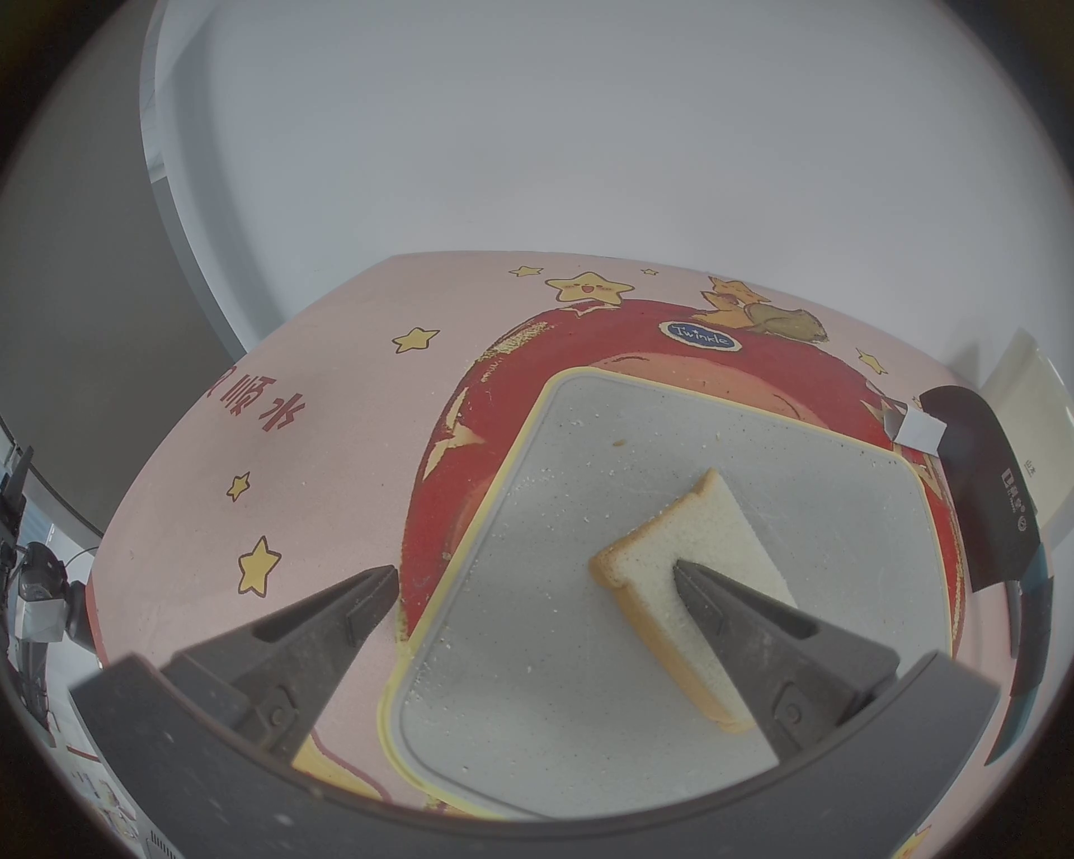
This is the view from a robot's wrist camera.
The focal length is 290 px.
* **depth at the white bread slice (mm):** 96
